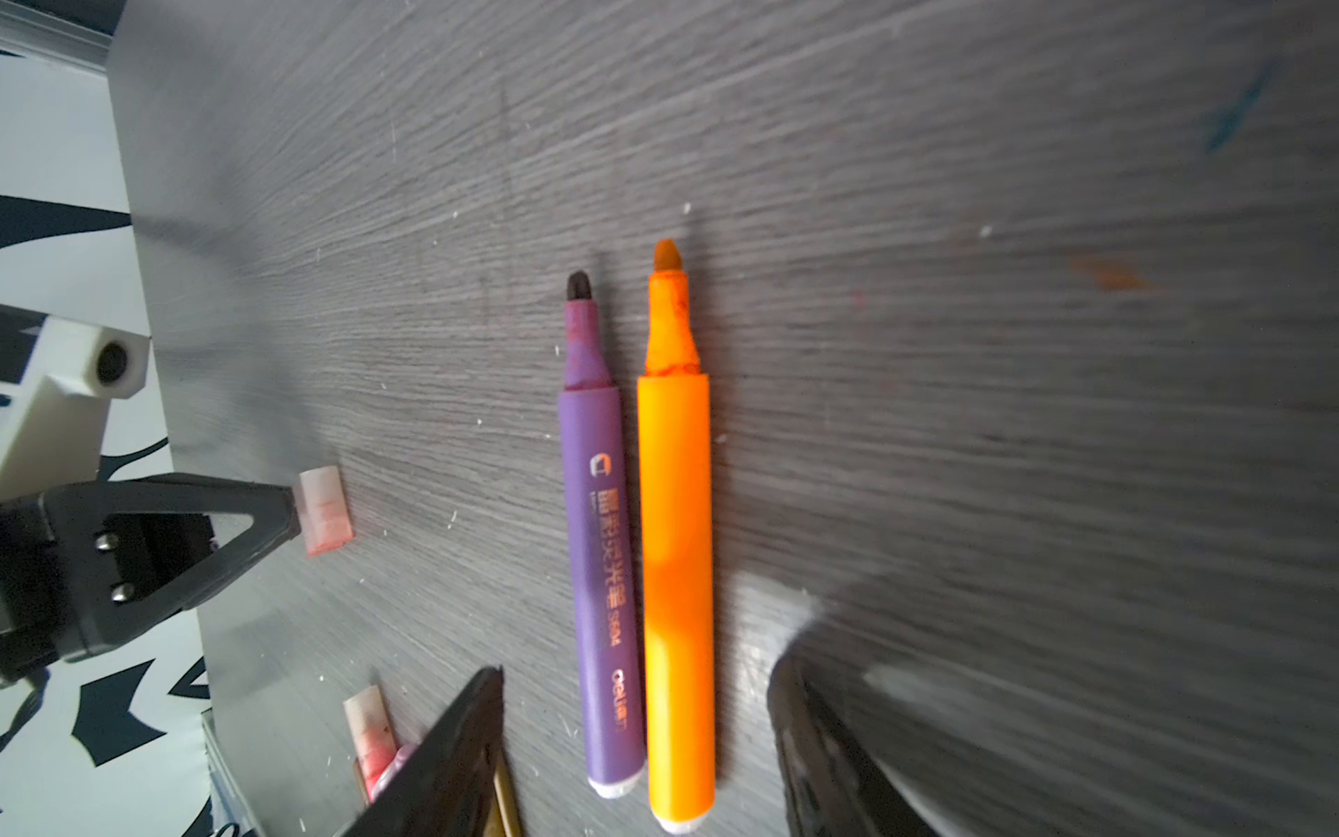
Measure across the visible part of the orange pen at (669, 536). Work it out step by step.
Physical span ≈ 1.5 cm
Edge pixels: (642, 537), (712, 536)
Span in pixels = √((712 − 642)² + (537 − 536)²) = 70 px
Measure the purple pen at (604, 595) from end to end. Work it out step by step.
Physical span ≈ 12.0 cm
Edge pixels: (579, 274), (620, 795)
Span in pixels = √((620 − 579)² + (795 − 274)²) = 523 px
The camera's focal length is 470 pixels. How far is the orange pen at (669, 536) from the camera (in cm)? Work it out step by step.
Depth = focal length × physical span ÷ span in pixels = 470 × 1.5 ÷ 70 = 10.1 cm
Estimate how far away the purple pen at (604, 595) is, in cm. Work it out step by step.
Depth = focal length × physical span ÷ span in pixels = 470 × 12.0 ÷ 523 = 10.8 cm
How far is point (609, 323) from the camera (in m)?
0.117
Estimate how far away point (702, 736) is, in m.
0.104
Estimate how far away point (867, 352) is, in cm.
8.3
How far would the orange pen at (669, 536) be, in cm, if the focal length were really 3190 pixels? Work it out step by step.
Depth = focal length × physical span ÷ span in pixels = 3190 × 1.5 ÷ 70 = 68.4 cm
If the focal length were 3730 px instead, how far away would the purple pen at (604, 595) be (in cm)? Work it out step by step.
Depth = focal length × physical span ÷ span in pixels = 3730 × 12.0 ÷ 523 = 85.6 cm
